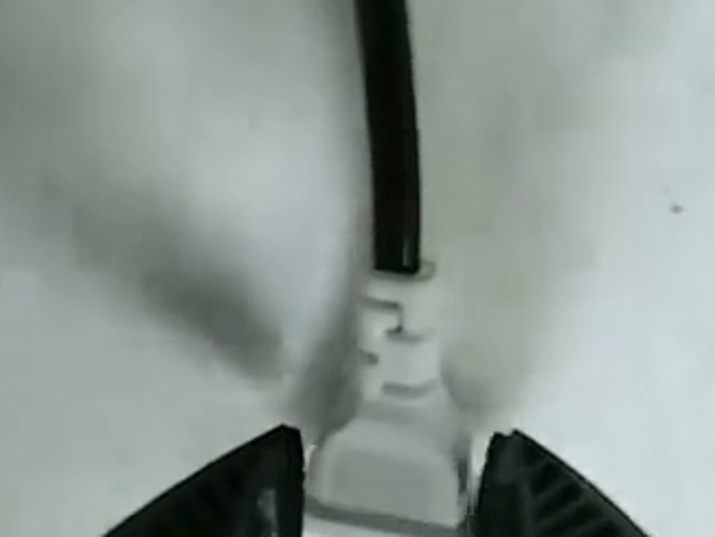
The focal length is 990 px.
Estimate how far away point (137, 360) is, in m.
0.128
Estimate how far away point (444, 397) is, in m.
0.119
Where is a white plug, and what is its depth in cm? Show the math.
Location: (389, 472)
Edge pixels: (325, 436), (468, 436)
Size in pixels = 468 - 325 = 143 px
True size ≈ 1.7 cm
Depth = focal length × true size / size in pixels = 990 × 1.7 / 143 = 11.8 cm
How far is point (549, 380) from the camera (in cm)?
12.0
